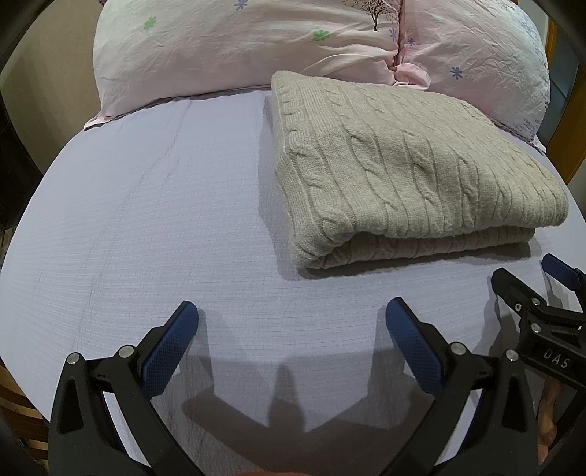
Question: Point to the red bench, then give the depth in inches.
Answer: I don't see a red bench.

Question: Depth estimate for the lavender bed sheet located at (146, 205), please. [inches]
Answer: 6 inches

